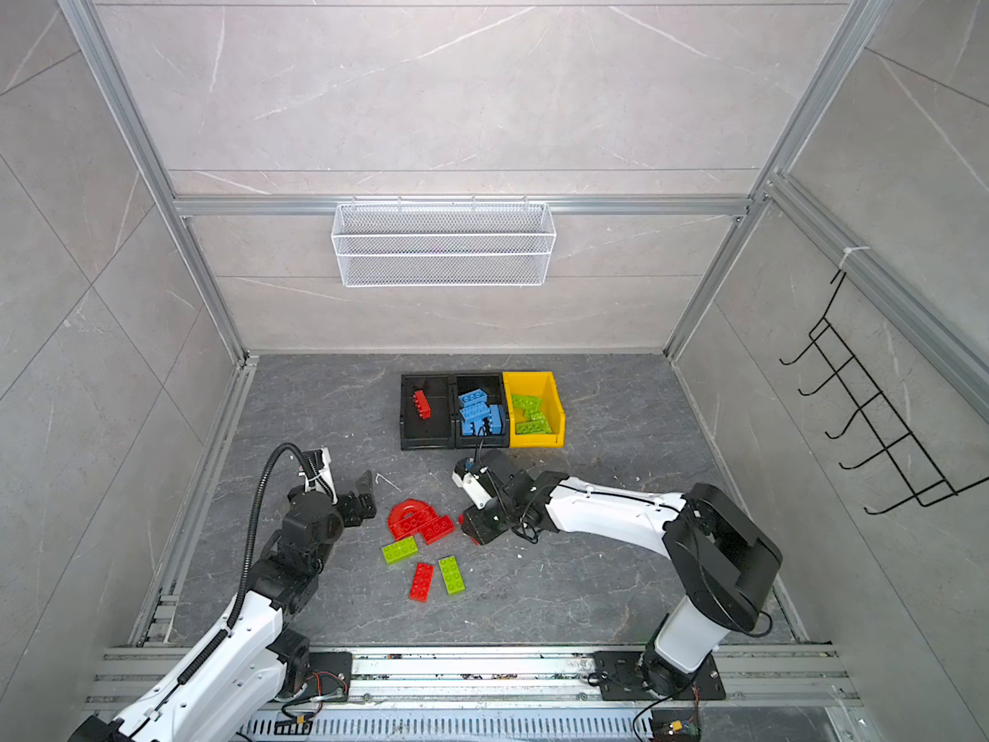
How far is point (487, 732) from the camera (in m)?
0.71
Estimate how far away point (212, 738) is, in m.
0.51
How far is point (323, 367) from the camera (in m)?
1.20
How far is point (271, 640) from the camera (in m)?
0.57
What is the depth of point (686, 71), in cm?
77.1
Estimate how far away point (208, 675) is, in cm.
47.8
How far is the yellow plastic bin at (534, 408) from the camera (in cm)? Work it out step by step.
Edges: (530, 368), (539, 448)
Physical span ≈ 19.5 cm
Span in pixels = sqrt((539 - 530)^2 + (448 - 368)^2) = 81 px
Focal length ≈ 450 px
Distance from the camera = focal length * physical span / span in pixels = 450 * 19.5 / 81 = 108.3 cm
